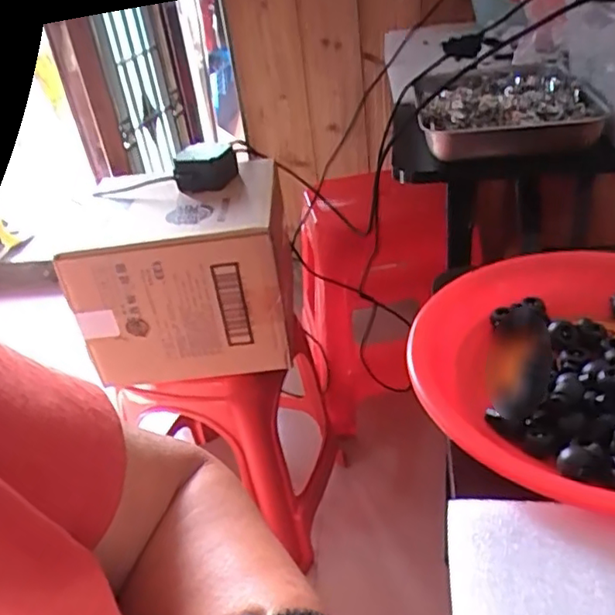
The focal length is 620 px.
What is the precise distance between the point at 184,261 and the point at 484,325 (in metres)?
0.467

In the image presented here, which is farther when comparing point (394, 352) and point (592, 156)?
point (394, 352)

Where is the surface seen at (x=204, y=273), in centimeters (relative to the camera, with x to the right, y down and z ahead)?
(-13.3, -4.3, 79.5)

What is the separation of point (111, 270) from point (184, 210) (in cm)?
12.9

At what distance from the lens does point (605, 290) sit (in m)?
0.435

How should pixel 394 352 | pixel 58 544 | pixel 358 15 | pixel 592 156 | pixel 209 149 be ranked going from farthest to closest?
pixel 358 15 > pixel 394 352 > pixel 209 149 > pixel 592 156 > pixel 58 544

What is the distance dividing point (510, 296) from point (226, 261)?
422mm

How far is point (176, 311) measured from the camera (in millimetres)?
827

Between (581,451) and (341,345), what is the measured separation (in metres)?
0.945

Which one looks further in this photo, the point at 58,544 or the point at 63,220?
the point at 63,220

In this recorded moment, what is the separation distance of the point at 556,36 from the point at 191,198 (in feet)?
1.752

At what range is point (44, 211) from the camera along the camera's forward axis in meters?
2.116

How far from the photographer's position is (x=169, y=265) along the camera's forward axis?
2.610ft

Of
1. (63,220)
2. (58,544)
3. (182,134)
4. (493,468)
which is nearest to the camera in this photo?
(58,544)

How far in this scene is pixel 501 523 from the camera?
0.288 meters

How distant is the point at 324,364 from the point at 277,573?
930 millimetres

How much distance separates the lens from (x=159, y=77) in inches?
60.27

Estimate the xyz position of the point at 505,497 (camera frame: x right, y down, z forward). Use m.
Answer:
(0.096, 0.092, 0.298)

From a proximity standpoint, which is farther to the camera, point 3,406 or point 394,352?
point 394,352

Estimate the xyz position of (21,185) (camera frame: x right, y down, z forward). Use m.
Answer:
(-0.973, -0.415, 2.100)

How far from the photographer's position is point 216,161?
88.9 cm

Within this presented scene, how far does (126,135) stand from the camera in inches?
55.70

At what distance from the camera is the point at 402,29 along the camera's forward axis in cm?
119.2
